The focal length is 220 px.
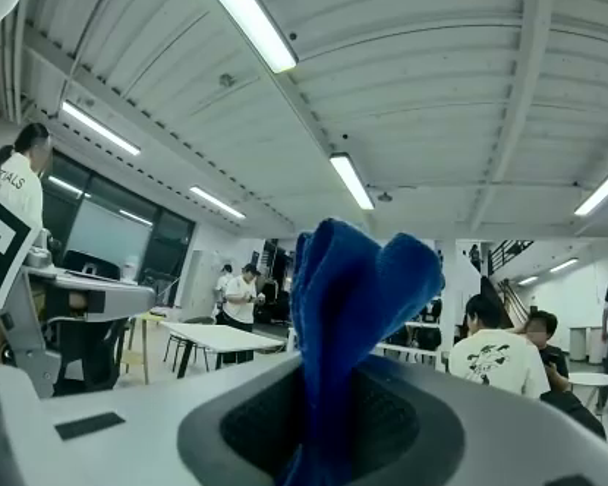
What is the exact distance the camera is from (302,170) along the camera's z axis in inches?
116.69

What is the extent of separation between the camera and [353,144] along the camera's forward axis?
2300mm

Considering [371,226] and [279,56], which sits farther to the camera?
[371,226]

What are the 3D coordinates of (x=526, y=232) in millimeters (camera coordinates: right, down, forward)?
(3767, -210, 2656)

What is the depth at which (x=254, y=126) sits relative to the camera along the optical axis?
7.599 ft

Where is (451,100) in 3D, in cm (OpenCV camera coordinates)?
(122.4, -123.9, 143.2)

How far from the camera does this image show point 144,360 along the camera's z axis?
1.667 metres

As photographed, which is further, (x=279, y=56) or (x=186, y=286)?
(x=186, y=286)

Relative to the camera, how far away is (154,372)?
6.617ft

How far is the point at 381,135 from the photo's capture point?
206.8 cm

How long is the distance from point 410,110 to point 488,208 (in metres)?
2.216

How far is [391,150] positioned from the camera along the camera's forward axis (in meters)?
2.230

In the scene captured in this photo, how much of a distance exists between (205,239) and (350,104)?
13.692ft

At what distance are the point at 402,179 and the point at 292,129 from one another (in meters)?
1.546

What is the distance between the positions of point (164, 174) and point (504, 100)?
4.903m

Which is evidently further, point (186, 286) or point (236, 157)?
point (186, 286)

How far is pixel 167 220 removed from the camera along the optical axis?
446.0 cm
